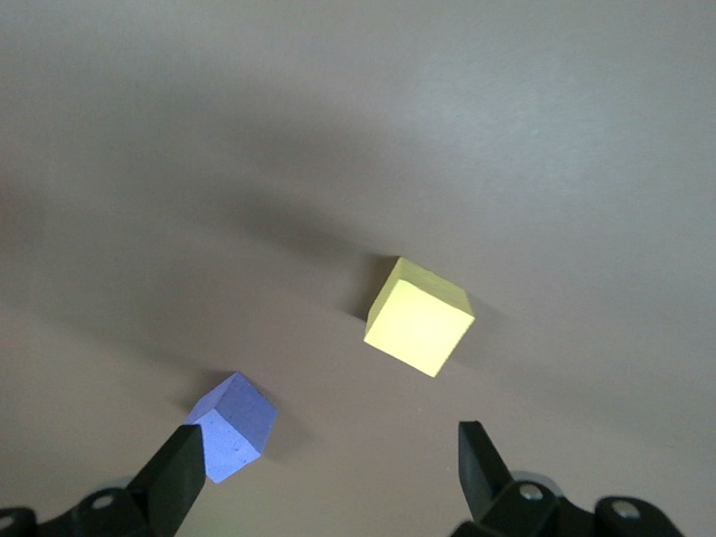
[request] Can you tell how far the purple block at (235, 416) is from the camera?
[reply] 38.2 cm
[request] left or right to line up w/ the purple block at (235, 416)?
[reply] left
